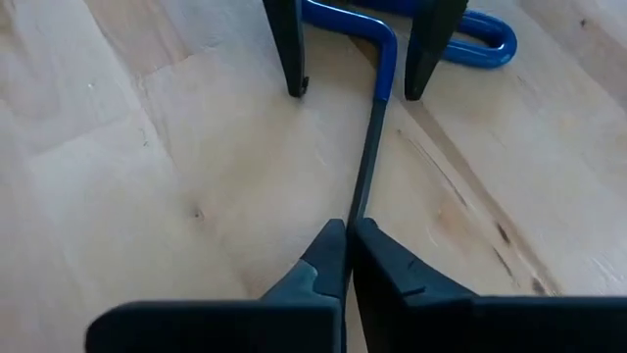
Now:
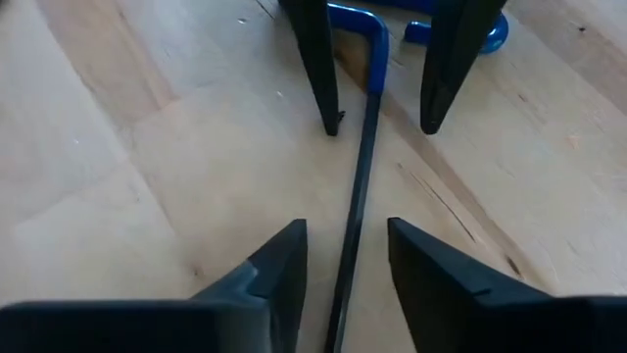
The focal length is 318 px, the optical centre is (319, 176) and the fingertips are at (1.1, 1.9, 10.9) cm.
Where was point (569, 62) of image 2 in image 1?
[569, 51]
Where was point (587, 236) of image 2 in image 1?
[575, 209]
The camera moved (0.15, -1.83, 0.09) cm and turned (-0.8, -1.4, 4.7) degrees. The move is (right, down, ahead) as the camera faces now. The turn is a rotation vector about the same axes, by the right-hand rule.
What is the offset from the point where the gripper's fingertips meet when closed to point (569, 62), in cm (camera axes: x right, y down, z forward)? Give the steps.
In image 1: (569, 51)
Lens distortion: small
Corrected for the turn = (569, 51) rotated by (0.8, 1.4, -4.7) degrees = (572, 22)
Parallax in y = 22 - 62 = -40 px
Pixels from centre = 22 - 176 = -154 px
Depth = (focal length · move down - pixels from centre · move ahead) / parallax = (318 · (-1.83) - (-154) · 0.09) / (-40) = (-581.94 - (-13.86)) / (-40) = -568.08 / (-40) = 14.2 cm
Right of the camera ≈ 11.3 cm
Down from the camera ≈ -5.2 cm
Offset = (right, down, depth) - fingertips = (11.3, -5.2, 14.2) - (1.1, 1.9, 10.9) = (10.2, -7.1, 3.3) cm
If I closed now, would that point be between the fingertips? no
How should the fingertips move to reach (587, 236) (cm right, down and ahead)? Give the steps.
In image 1: (575, 209)
Lens distortion: small
Corrected for the turn = (575, 209) rotated by (0.8, 1.4, -4.7) degrees = (590, 183)
Parallax in y = 183 - 236 = -53 px
Pixels from centre = 183 - 176 = 7 px
Depth = (focal length · move down - pixels from centre · move ahead) / parallax = (318 · (-1.83) - 7 · 0.09) / (-53) = (-581.94 - 0.63) / (-53) = -582.57 / (-53) = 11.0 cm
Right of the camera = (x - centre x) · depth / focal length = (587 - 319) · 11.0 / 318 = 9.3 cm
Down from the camera = (y - centre y) · depth / focal length = (236 - 176) · 11.0 / 318 = 2.1 cm
Offset = (right, down, depth) - fingertips = (9.3, 2.1, 11.0) - (1.1, 1.9, 10.9) = (8.2, 0.2, 0.1) cm
If I closed now, would that point be between the fingertips? no
